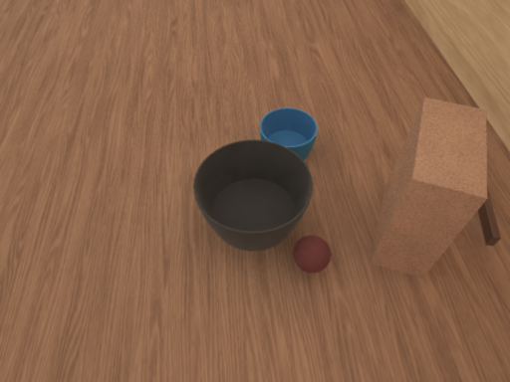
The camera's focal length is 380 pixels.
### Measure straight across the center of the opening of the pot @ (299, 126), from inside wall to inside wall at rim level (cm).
10.0 centimeters.

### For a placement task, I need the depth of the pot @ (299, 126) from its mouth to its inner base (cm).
5.1 centimeters.

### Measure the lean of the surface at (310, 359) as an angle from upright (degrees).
90°.

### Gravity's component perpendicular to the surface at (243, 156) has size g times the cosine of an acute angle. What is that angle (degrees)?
79°.

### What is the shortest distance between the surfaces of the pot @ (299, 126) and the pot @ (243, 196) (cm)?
2.8 centimeters.

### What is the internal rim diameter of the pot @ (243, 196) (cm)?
17.7 centimeters.

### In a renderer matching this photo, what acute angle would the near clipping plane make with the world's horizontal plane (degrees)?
38°.

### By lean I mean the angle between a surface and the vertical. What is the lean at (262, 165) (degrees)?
14°.

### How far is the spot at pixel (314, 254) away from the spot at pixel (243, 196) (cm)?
17.9 centimeters.

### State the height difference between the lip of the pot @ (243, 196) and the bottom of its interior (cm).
8.0 centimeters.

